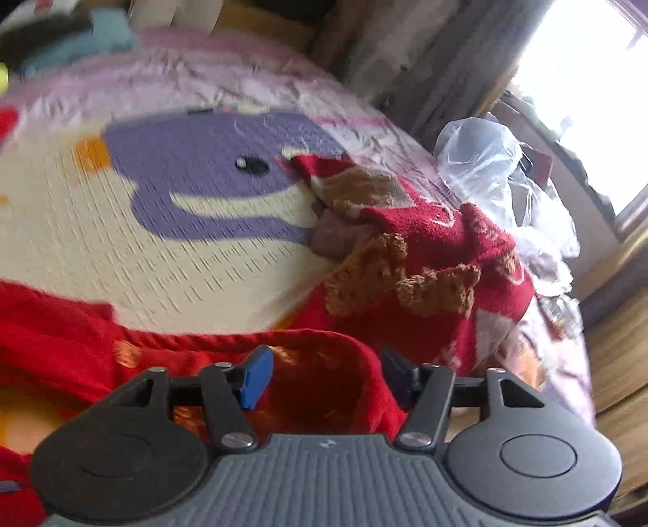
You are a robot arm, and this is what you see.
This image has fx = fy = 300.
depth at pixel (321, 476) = 5 centimetres
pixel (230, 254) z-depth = 30 centimetres
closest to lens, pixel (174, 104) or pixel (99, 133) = pixel (99, 133)
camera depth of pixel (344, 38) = 124 centimetres
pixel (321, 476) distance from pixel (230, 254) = 28 centimetres
